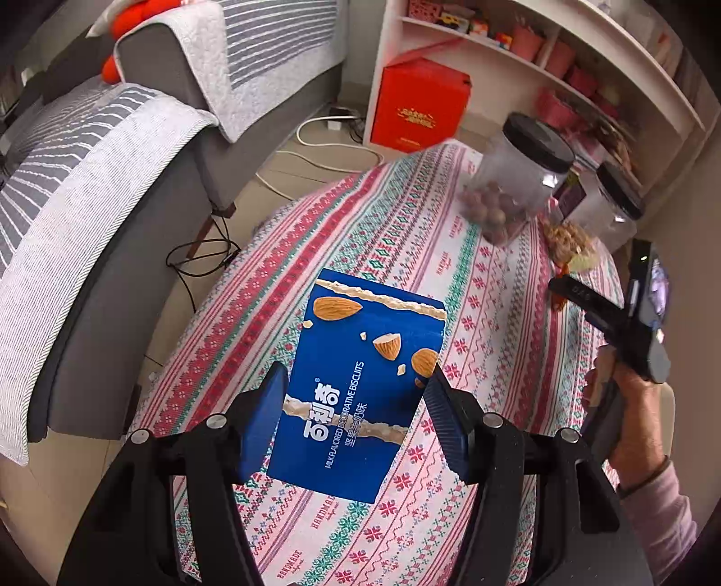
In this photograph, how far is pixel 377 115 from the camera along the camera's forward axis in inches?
29.10

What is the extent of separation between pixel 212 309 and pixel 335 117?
2.778 ft

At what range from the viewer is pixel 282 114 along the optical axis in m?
0.634

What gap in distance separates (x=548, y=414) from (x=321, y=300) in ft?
0.993

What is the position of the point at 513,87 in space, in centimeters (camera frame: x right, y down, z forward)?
(63.6, -85.0, 72.8)

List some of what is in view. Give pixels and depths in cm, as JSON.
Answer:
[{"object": "blue biscuit box", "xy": [361, 383], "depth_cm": 10.3}, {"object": "bench", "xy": [473, 316], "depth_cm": 28.6}]

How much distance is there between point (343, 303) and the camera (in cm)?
10.5

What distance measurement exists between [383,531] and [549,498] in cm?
20.4

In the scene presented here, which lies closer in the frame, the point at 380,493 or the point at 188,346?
the point at 380,493

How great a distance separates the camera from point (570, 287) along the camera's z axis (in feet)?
0.746

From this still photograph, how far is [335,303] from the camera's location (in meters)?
0.105

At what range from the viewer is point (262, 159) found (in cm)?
66.5

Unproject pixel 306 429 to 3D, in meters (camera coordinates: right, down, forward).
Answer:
(-0.020, 0.054, 0.104)

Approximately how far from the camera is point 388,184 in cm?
38.2

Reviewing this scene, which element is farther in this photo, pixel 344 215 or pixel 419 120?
pixel 419 120

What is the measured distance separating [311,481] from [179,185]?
0.535 m

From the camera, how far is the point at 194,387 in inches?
8.61

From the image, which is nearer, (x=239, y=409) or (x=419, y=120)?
(x=239, y=409)
